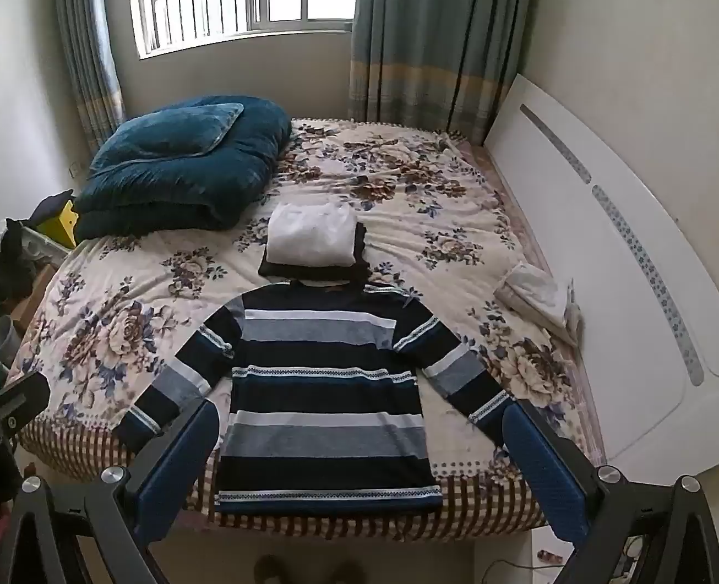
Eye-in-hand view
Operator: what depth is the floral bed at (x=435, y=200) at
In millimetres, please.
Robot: 1253 mm
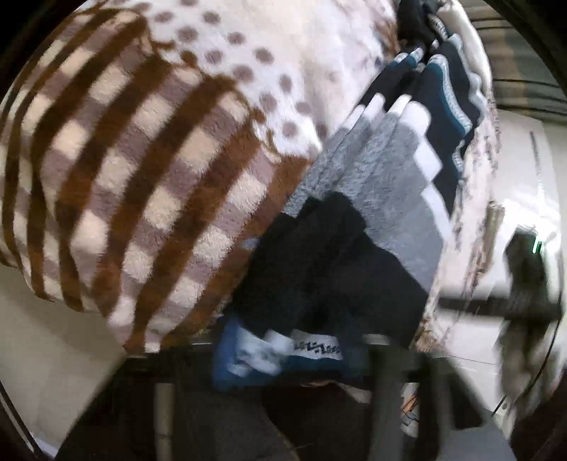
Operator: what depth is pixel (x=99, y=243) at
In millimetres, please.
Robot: 115 mm
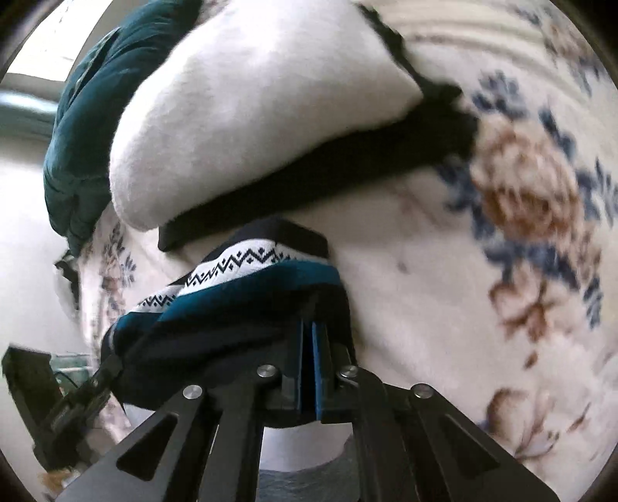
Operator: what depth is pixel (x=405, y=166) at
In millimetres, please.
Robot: 163 mm
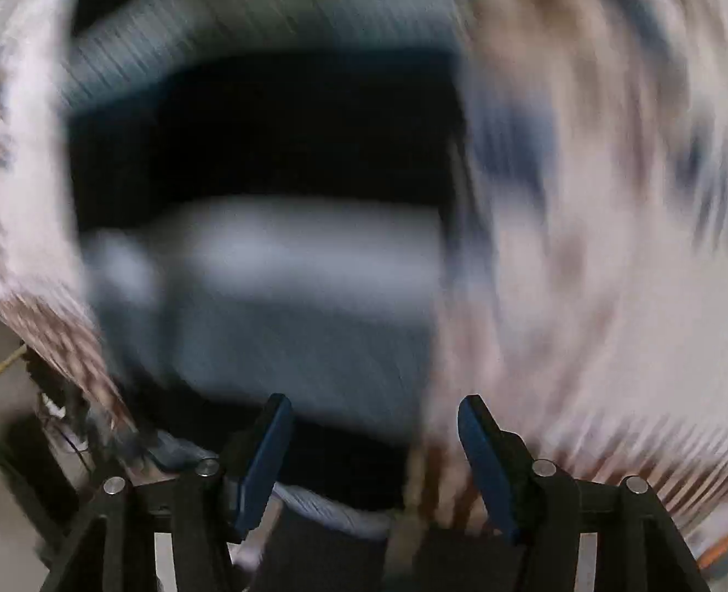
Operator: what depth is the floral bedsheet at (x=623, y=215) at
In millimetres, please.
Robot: 174 mm
